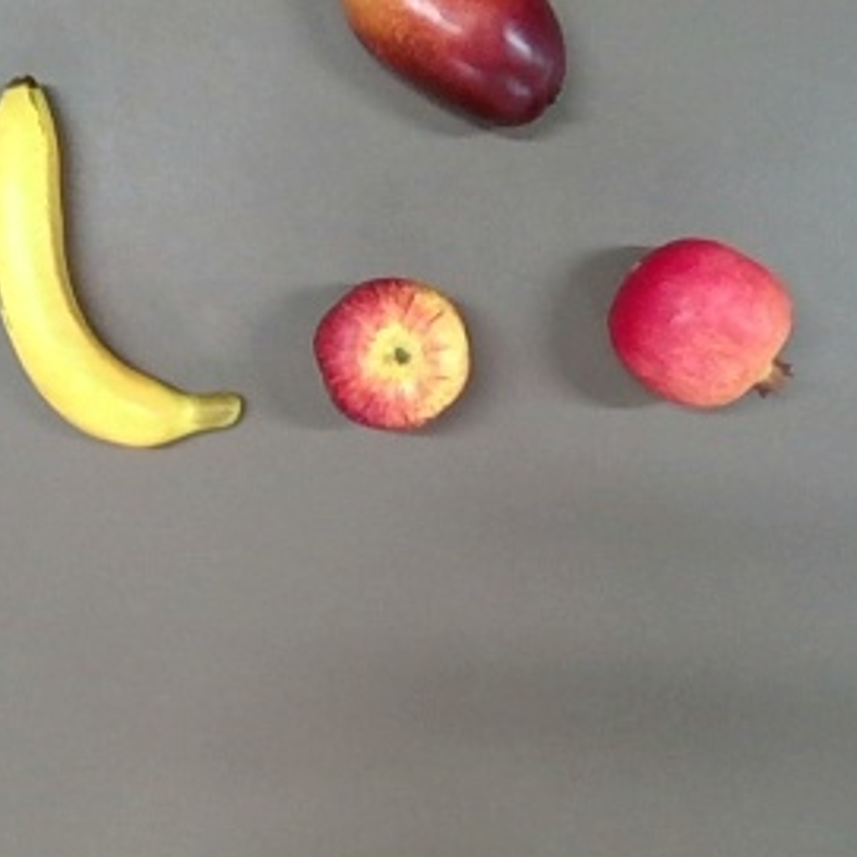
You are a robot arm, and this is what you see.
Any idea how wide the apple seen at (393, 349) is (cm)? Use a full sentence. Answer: The real width of the apple seen at (393, 349) is roughly 6.9 centimeters.
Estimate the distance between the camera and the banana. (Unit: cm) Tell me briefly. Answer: The banana sits 59.5 centimeters from the camera.
